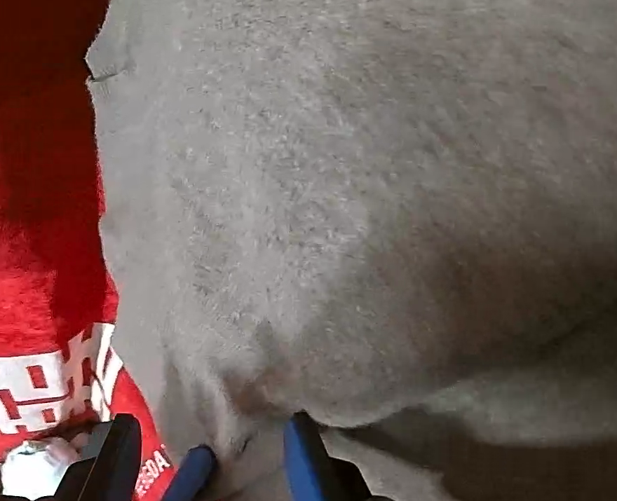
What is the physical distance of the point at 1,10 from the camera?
13.6cm

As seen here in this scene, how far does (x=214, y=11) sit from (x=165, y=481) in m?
0.499

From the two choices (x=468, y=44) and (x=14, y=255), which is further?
(x=14, y=255)

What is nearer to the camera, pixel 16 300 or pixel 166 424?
pixel 166 424

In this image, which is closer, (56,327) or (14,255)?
(14,255)

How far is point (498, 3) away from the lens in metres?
0.054

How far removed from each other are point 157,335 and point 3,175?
0.136 metres

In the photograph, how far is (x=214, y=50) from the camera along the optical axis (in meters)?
0.120

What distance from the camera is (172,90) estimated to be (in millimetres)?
146

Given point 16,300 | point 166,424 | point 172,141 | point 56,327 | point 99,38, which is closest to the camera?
point 172,141

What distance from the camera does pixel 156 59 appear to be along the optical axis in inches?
5.91

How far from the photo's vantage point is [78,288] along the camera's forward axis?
14.18 inches

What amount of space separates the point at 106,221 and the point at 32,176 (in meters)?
0.058

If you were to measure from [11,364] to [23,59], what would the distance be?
393 mm

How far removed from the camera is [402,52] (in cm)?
7.3

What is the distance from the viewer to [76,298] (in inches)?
14.53

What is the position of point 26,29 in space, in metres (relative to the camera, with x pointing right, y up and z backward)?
(-0.123, 0.112, -0.154)

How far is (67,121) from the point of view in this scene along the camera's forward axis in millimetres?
219

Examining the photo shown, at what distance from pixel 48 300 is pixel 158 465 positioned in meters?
0.246

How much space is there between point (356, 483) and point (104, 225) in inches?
9.08

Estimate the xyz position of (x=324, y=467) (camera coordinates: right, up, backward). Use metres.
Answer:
(0.005, -0.050, -0.092)

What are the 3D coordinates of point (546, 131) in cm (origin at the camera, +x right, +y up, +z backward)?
(3.8, 1.9, -5.8)

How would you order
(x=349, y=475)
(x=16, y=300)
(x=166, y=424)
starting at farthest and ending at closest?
(x=16, y=300)
(x=166, y=424)
(x=349, y=475)
